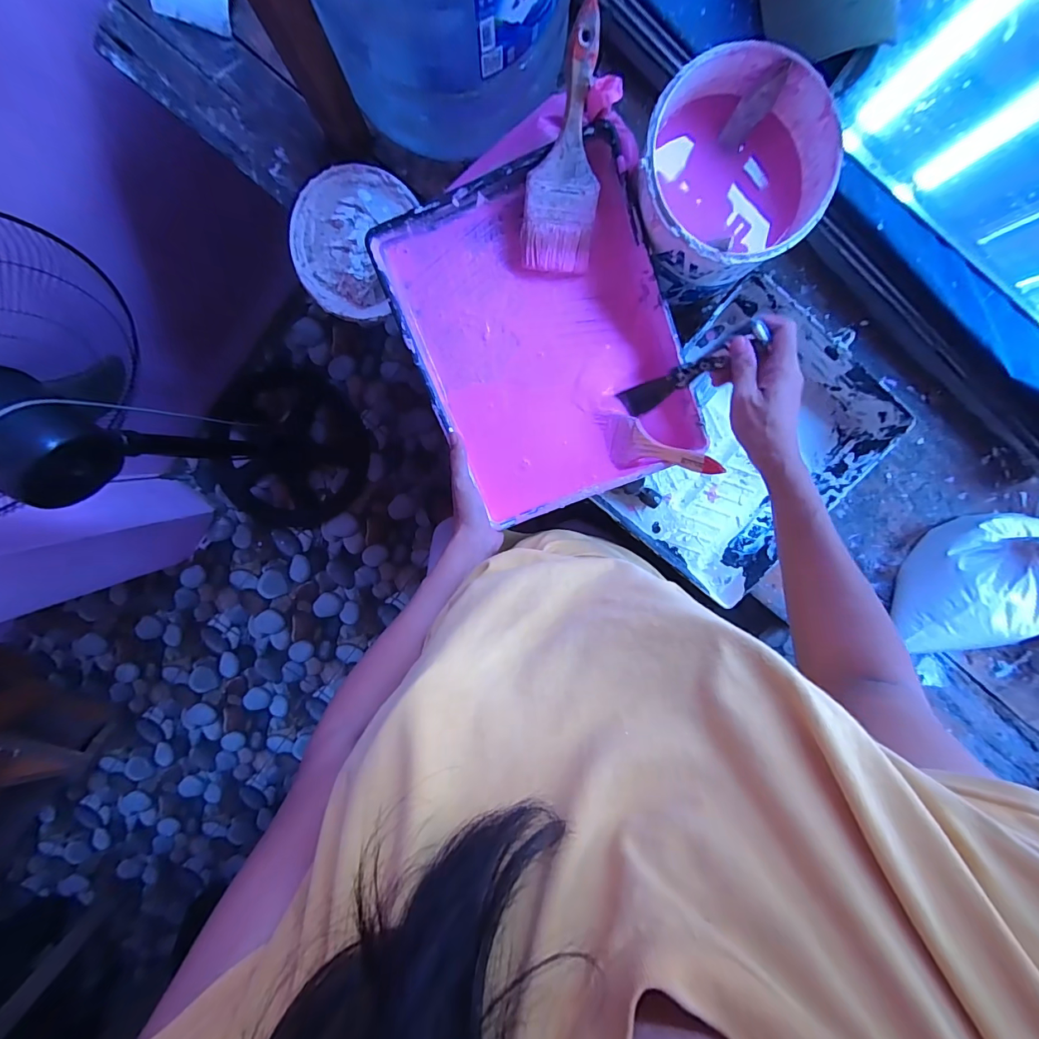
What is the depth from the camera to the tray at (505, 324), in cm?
49.7
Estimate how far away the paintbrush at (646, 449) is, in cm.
51.0
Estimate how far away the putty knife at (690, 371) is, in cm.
45.8
